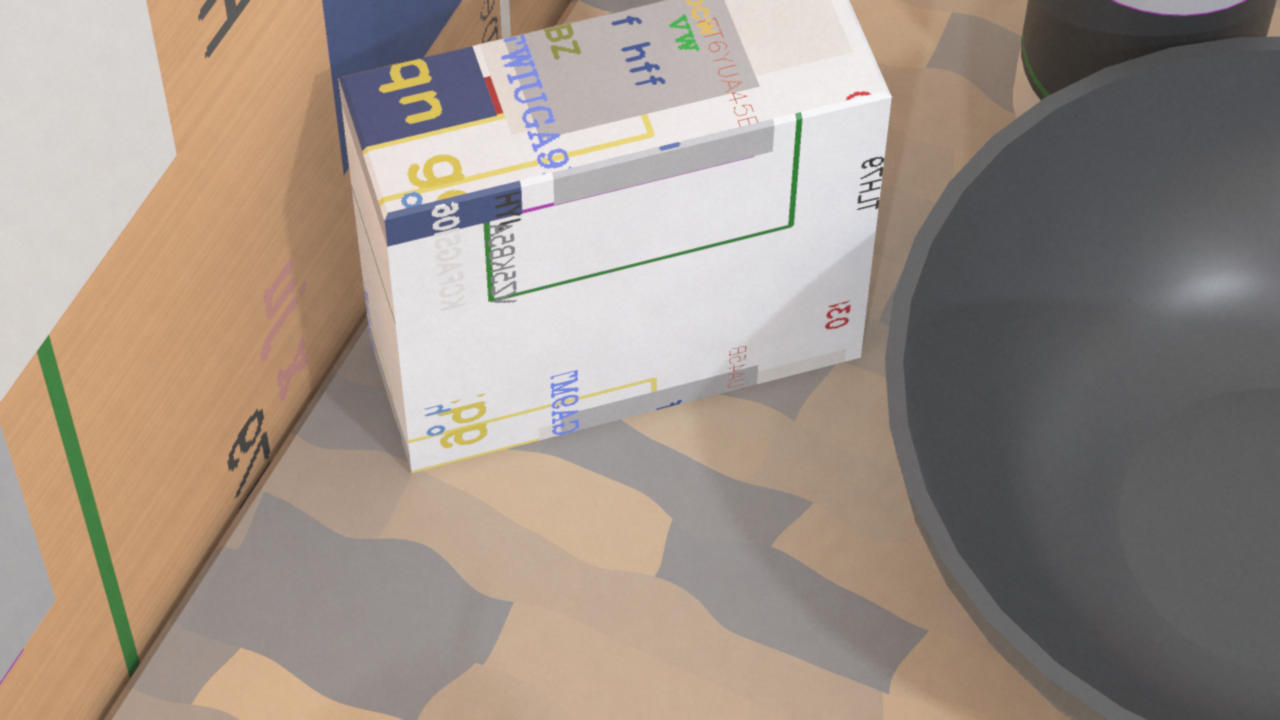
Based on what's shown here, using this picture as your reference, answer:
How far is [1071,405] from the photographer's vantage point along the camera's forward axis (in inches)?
22.11

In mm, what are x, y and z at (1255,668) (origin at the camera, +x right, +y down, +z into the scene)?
(105, 53, 537)

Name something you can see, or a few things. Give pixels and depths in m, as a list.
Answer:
- box (614,216): 0.514 m

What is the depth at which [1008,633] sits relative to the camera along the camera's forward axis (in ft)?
1.603

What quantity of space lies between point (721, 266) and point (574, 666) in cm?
7.3

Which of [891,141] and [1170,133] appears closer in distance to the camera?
[1170,133]

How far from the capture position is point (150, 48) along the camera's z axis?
45.5 cm

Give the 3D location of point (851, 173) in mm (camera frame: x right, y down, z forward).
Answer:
(35, -31, 524)

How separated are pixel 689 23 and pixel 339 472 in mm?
107

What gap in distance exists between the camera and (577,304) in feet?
1.745

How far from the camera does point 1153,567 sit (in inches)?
21.56

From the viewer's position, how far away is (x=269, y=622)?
54.5cm

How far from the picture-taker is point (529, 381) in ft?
1.796

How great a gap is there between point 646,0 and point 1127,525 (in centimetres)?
14.8

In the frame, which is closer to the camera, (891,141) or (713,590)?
(713,590)

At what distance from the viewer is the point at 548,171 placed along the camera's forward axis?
500 mm

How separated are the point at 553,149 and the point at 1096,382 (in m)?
0.120

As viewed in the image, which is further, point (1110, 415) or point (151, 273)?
point (1110, 415)
